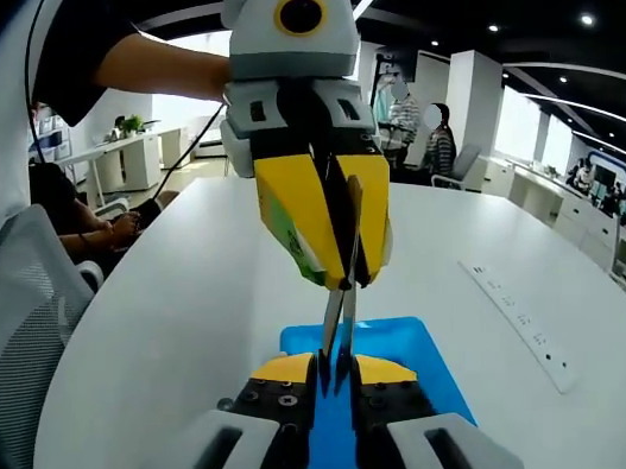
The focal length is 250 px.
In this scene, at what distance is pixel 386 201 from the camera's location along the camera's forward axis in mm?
84

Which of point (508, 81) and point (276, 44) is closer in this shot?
point (276, 44)

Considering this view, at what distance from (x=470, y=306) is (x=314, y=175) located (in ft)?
1.025

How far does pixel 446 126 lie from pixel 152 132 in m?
3.738

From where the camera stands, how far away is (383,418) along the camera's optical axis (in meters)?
0.058

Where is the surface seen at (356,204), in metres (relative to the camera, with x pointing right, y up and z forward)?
(0.014, 0.009, 0.077)

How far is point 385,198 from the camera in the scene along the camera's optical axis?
84 millimetres

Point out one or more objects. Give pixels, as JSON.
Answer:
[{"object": "tweezers", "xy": [343, 309]}]

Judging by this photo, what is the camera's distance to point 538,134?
346.1 cm

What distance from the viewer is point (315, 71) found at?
5.11 inches

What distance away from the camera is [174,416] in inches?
5.67

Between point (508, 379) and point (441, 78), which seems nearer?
point (508, 379)

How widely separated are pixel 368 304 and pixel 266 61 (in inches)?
10.53

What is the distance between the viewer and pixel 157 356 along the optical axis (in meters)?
0.194

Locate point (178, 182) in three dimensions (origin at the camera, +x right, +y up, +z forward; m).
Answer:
(-1.840, 0.716, 3.033)

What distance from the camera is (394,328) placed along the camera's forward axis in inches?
7.81

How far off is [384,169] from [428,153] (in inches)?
88.20

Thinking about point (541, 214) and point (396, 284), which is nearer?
point (396, 284)
